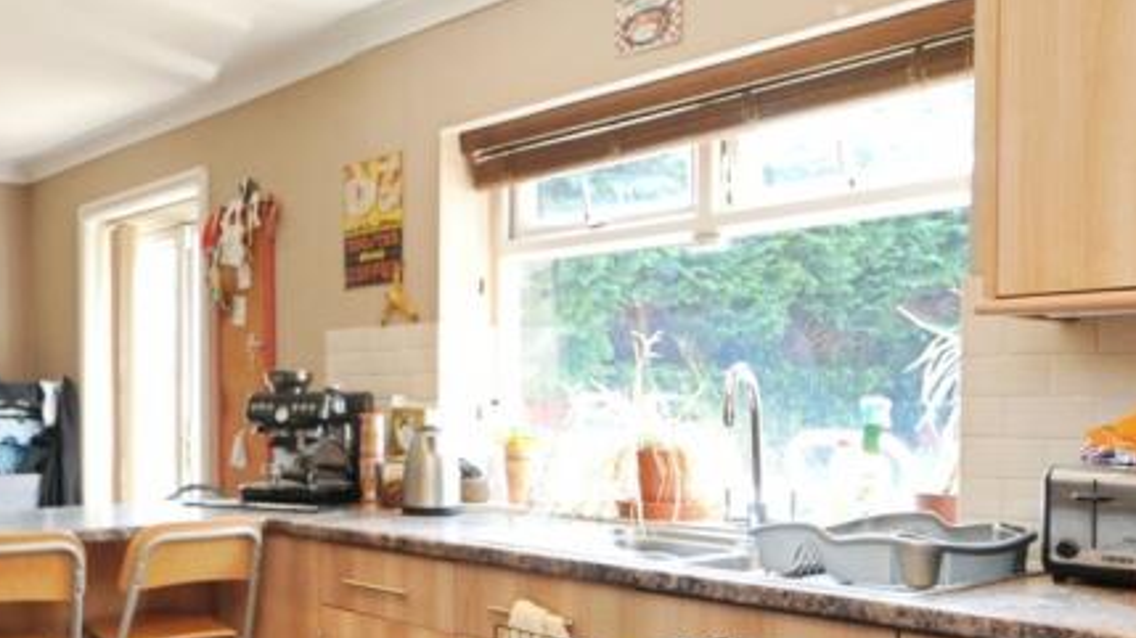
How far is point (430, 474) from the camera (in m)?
2.93
